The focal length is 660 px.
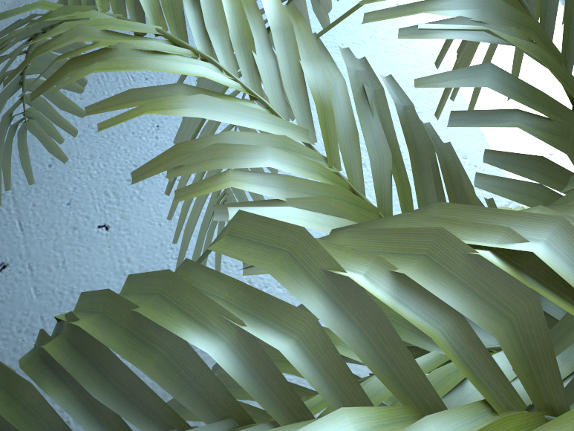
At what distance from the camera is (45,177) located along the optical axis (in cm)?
102

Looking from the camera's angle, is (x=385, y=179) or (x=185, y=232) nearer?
(x=385, y=179)

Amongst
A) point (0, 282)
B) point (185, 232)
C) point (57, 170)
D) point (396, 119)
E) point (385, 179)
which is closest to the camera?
point (385, 179)

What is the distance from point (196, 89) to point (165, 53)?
0.03m

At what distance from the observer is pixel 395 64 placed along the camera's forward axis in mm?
1340

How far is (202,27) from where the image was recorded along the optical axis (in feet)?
1.19

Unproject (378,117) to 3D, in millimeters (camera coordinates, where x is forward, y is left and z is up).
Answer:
(354, -50, 53)

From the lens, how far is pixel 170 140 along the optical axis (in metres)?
1.11

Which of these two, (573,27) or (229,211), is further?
(573,27)

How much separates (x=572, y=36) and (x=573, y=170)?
946mm

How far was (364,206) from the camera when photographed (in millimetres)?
340

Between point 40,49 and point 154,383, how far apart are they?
1.84 ft

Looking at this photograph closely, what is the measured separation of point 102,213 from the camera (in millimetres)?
989

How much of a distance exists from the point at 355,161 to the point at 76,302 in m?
0.64

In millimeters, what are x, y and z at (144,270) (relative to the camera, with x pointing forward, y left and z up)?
(936, 198, -77)

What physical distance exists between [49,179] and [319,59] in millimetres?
765

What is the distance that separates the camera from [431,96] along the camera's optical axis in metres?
1.29

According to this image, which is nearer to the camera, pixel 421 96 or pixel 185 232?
pixel 185 232

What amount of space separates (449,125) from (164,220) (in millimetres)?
729

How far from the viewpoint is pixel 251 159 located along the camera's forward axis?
12.7 inches

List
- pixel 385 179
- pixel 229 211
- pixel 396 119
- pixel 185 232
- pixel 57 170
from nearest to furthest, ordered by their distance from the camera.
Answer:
pixel 229 211, pixel 385 179, pixel 185 232, pixel 57 170, pixel 396 119

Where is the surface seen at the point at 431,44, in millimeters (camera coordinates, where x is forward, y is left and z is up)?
(1405, -313, 371)

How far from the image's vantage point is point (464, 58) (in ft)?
1.44
